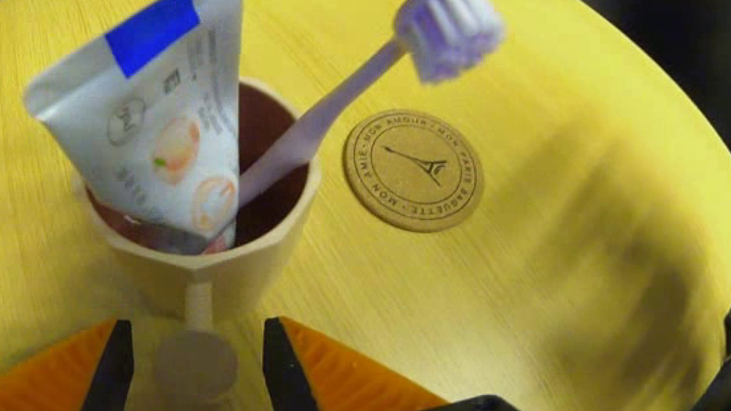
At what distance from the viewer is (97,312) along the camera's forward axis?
16.5 cm

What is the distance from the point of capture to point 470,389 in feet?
0.668

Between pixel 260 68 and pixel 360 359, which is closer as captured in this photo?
pixel 360 359

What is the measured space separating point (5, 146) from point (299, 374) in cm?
22.3

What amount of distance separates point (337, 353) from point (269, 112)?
98mm

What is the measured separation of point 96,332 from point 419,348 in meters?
0.150

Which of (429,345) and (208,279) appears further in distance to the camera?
(429,345)

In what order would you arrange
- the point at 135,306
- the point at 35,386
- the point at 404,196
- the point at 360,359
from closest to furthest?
1. the point at 35,386
2. the point at 360,359
3. the point at 135,306
4. the point at 404,196

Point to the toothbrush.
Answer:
[376,62]

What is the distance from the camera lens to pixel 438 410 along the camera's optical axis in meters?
0.092

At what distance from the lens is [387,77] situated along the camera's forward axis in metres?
0.293

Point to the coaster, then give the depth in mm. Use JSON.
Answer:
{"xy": [412, 170], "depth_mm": 256}

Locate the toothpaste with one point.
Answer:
(150, 116)

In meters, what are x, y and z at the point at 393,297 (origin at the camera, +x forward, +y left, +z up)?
(0.215, -0.017, -0.053)

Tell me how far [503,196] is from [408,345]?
0.122 m

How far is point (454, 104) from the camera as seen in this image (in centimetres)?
30.0

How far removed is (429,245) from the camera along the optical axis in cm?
23.5

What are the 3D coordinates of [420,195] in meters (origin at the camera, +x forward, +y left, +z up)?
(0.249, -0.033, 0.006)

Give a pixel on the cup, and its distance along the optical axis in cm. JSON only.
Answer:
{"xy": [219, 265], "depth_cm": 10.6}

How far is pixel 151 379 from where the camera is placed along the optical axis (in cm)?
16.0

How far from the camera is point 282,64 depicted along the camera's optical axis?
274 millimetres
